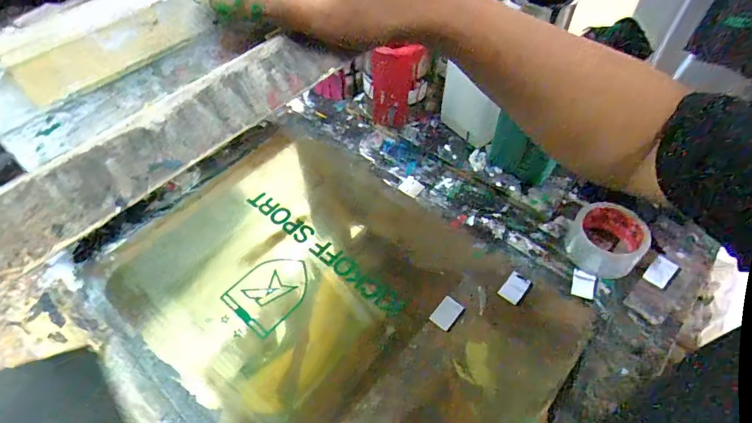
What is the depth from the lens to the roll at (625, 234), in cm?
59.6
